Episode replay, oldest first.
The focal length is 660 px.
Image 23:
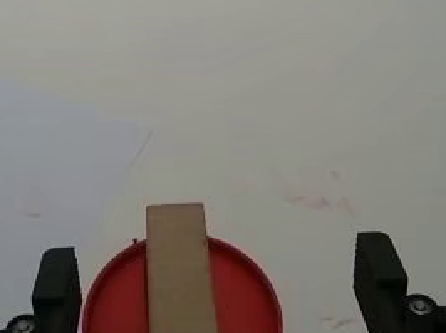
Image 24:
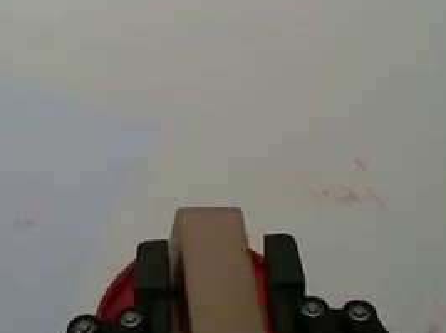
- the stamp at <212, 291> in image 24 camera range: 16 cm
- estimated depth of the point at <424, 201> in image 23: 28 cm
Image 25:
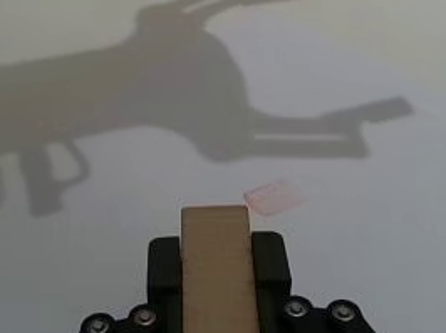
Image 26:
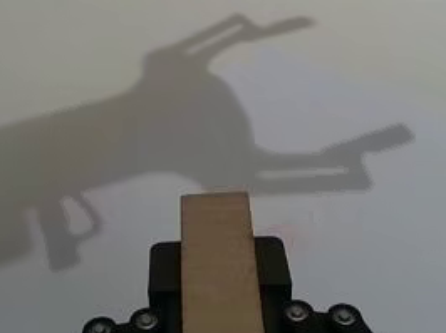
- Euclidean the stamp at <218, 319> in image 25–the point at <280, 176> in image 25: 13 cm
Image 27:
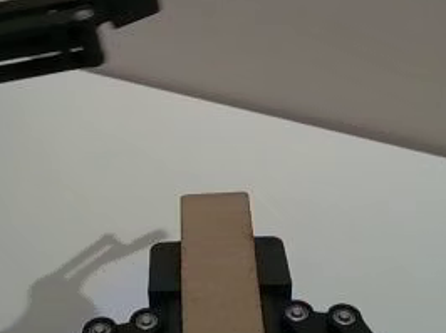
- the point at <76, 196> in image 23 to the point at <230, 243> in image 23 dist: 6 cm
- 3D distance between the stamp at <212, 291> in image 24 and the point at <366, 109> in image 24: 15 cm
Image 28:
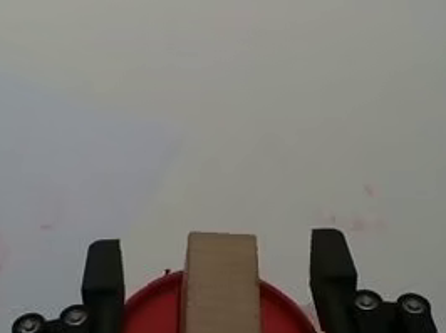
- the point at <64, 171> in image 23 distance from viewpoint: 27 cm
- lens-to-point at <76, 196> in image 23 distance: 26 cm
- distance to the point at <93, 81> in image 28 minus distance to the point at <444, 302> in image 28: 5 cm
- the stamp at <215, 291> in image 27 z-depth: 15 cm
